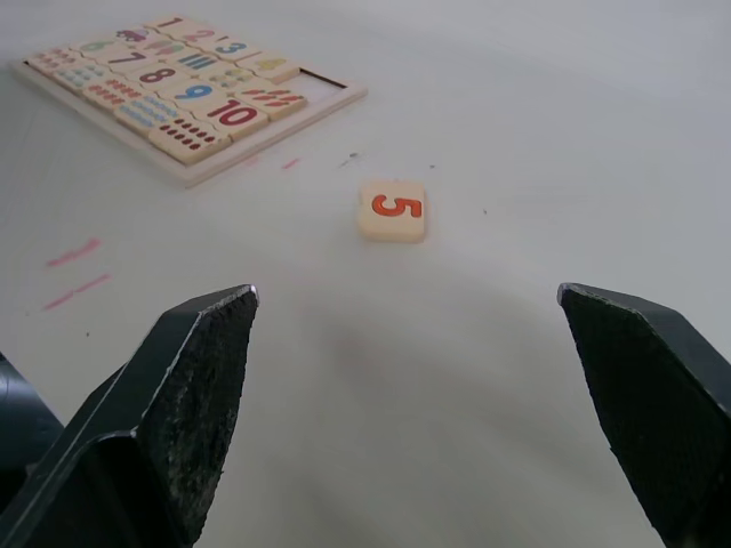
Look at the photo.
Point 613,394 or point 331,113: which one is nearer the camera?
Point 613,394 is the nearer one.

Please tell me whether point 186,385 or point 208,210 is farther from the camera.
Point 208,210 lies farther out.

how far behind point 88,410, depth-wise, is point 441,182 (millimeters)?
Depth difference is 149 millimeters.

